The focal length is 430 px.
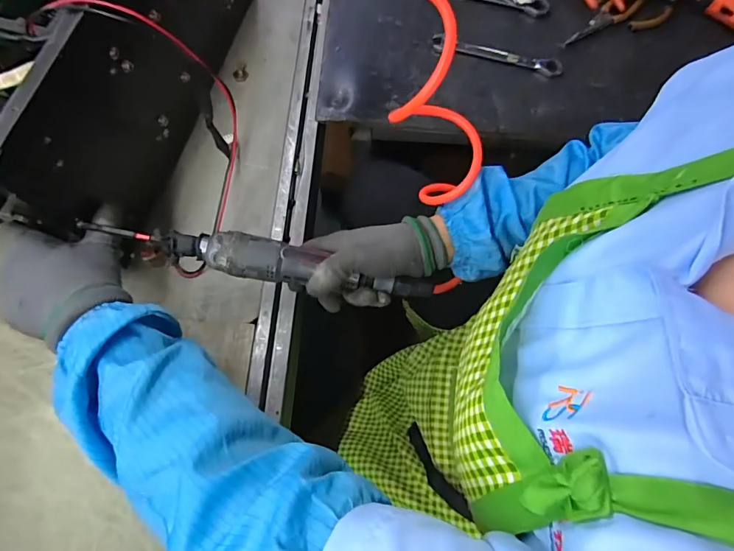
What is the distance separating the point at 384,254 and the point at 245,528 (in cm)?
23.9

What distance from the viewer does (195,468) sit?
251 millimetres

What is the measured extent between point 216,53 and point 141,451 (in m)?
0.51

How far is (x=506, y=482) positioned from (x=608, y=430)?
0.240 ft

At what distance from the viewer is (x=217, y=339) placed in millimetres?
479

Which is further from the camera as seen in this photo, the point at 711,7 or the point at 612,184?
the point at 711,7

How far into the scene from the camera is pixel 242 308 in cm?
49.0

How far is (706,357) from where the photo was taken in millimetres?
156

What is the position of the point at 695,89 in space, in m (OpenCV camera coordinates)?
(0.208, -0.118, 0.274)

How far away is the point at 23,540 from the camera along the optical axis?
0.41m

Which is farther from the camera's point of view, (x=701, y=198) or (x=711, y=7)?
(x=711, y=7)

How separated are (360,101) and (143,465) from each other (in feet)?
1.53

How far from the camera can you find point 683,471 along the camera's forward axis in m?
0.16

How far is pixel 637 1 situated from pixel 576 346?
61.8 centimetres

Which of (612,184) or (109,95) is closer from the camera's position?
(612,184)

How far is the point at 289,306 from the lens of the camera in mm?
496

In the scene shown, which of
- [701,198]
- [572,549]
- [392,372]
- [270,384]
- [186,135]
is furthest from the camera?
[392,372]

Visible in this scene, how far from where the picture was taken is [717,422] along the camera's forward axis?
0.467ft

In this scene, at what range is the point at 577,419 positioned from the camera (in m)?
0.20

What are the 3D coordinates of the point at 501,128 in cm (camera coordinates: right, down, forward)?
(17.2, -18.8, 55.4)

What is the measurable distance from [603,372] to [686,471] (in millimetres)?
57

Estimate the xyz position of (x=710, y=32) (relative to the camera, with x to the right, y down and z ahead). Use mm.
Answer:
(467, -330, 590)

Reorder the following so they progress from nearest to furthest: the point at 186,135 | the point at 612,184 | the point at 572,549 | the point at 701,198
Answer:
the point at 572,549
the point at 701,198
the point at 612,184
the point at 186,135
